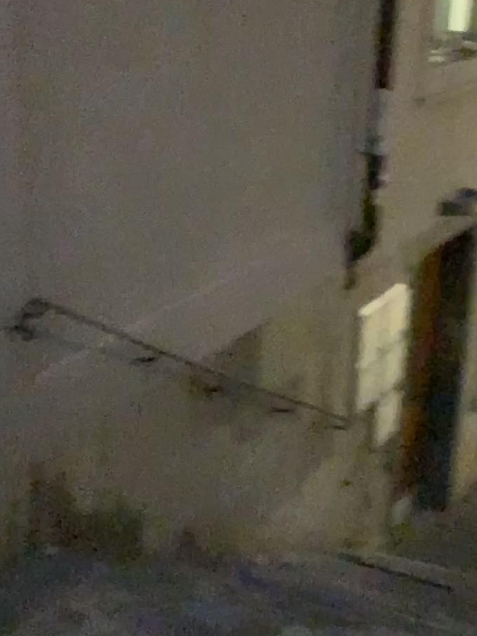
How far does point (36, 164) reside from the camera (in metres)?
3.27

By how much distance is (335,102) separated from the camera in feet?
16.1

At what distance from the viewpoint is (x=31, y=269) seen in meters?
3.35

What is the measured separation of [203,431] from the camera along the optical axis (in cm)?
442

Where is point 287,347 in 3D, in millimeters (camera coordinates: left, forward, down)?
(-217, 4887, 130)

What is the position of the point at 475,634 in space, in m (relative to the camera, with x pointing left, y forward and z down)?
(-0.85, 3.98, 1.14)

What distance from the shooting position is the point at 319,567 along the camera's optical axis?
469cm

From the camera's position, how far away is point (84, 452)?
12.3ft

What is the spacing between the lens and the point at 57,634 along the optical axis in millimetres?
2665

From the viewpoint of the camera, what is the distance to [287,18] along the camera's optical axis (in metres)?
4.36

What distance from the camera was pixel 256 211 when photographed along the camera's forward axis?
4.48 metres
